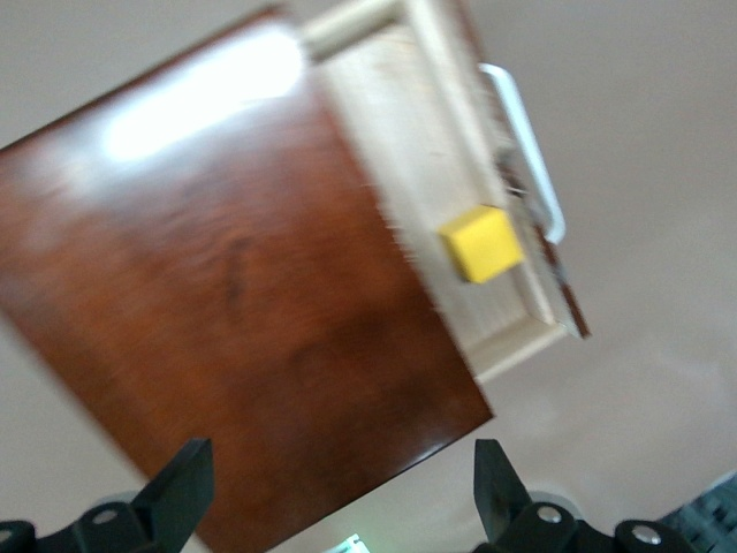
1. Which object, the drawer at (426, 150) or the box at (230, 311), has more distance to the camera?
the drawer
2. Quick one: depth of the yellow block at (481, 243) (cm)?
around 38.5 cm
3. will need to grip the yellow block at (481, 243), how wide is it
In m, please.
around 0.060 m
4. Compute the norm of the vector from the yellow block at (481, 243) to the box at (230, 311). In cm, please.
around 21.4 cm
